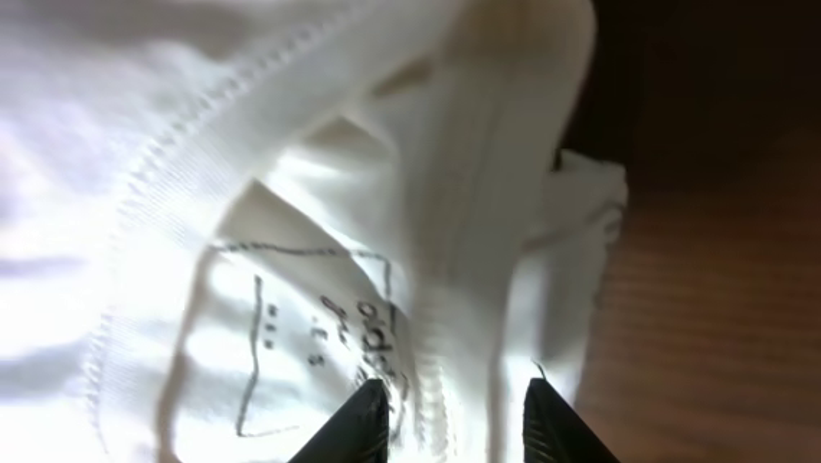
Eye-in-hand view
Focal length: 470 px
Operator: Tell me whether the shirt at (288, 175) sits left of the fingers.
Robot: yes
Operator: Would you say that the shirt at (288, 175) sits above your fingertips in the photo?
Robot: Yes.
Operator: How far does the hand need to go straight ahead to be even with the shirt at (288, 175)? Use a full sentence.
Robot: Along the gripper's pointing direction, the shirt at (288, 175) lies ahead of the fingertips by 14 mm.
